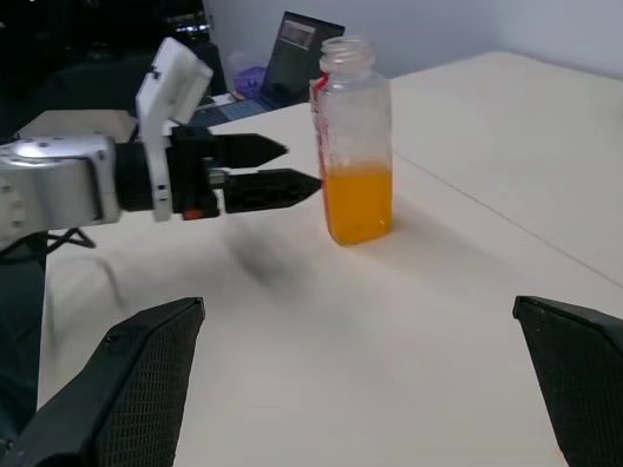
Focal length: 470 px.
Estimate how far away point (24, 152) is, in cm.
29.4
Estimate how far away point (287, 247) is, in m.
0.408
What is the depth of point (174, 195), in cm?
32.6
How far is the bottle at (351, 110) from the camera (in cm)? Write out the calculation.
Real span ≈ 15.9 cm
Opposite edges: (346, 37), (360, 241)
Span in the image = √((360 - 346)² + (241 - 37)²) = 204 px
Distance = focal length × real span / span in the image = 470 × 15.9 / 204 = 36.6 cm
